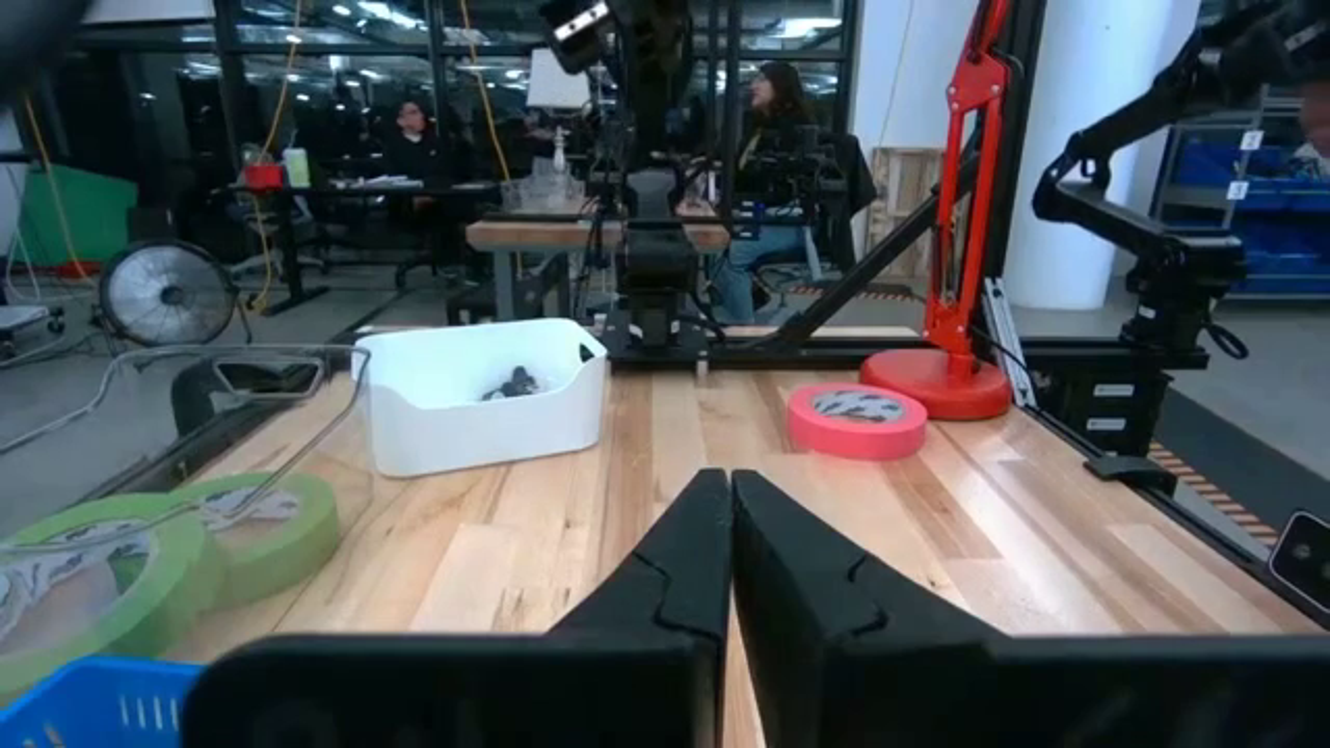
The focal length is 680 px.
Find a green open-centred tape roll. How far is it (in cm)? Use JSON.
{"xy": [154, 611], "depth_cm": 30.8}
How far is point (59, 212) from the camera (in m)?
3.948
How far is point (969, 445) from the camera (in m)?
0.584
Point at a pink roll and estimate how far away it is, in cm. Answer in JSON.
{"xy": [857, 422], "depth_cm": 56.7}
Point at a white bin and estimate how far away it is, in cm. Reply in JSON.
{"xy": [441, 429], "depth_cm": 50.9}
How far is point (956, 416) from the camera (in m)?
0.633
